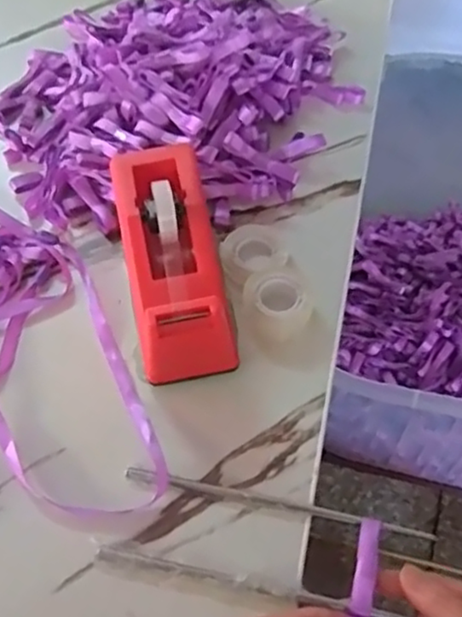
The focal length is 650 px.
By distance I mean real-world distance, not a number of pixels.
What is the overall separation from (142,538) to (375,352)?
0.50 m

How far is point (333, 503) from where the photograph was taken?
1129 mm

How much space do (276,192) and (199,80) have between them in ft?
0.35

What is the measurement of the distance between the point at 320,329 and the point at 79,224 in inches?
8.11

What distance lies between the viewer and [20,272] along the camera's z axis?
0.48 metres

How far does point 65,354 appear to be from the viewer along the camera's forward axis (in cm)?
44.5

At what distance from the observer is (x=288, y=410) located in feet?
1.37

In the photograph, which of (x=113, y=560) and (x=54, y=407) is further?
(x=54, y=407)

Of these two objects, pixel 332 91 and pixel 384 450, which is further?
pixel 384 450

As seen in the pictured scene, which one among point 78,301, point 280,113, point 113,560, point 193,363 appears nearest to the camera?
point 113,560

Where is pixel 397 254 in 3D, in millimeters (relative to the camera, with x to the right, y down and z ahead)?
(230, -72, 920)

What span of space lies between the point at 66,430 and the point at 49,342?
7.1cm

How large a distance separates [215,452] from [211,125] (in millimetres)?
261

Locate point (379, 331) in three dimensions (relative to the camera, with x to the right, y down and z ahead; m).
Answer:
(0.186, 0.031, 0.821)

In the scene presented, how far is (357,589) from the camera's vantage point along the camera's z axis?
1.137 ft

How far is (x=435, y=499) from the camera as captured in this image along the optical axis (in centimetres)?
111.1

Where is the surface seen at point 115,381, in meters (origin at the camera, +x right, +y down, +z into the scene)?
(-0.077, 0.050, 0.428)

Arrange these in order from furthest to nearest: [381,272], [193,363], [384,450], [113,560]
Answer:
[381,272]
[384,450]
[193,363]
[113,560]

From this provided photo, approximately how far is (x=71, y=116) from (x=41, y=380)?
0.754 feet

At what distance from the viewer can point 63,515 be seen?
379 millimetres

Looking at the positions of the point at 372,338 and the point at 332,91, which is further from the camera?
the point at 372,338

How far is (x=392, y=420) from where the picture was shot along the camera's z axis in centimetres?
76.5

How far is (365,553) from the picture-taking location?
35.6cm
